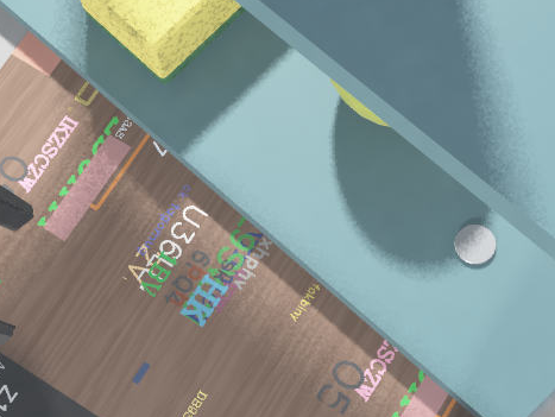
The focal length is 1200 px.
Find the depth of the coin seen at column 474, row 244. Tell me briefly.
The camera is 53.2 cm from the coin seen at column 474, row 244.
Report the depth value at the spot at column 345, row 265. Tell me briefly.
The spot at column 345, row 265 sits about 53.5 cm away.
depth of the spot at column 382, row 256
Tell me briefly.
It's about 53.5 cm away.
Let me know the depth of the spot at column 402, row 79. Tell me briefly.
Its depth is about 29.6 cm.
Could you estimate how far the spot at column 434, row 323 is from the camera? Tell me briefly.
Estimated at 52.5 cm.
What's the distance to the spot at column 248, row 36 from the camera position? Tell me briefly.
Around 57.2 cm.
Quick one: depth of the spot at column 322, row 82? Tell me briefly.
The camera is 56.3 cm from the spot at column 322, row 82.
